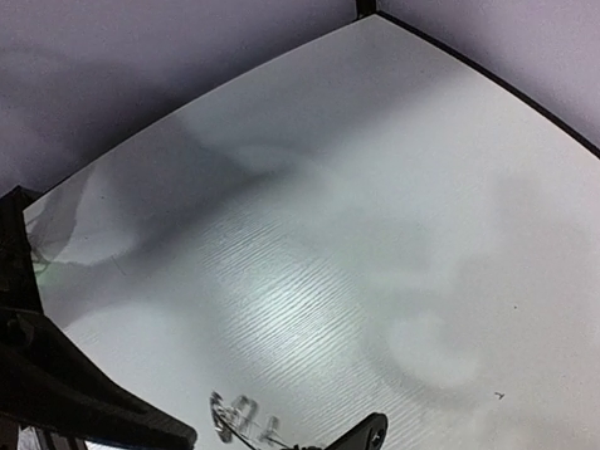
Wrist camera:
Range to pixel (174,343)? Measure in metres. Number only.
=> 0.42
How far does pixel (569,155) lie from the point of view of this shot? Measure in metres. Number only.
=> 0.48
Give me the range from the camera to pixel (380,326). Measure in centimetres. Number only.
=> 40
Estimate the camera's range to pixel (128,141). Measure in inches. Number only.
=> 25
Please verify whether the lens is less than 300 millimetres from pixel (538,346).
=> no
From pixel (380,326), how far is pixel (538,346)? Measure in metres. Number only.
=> 0.16
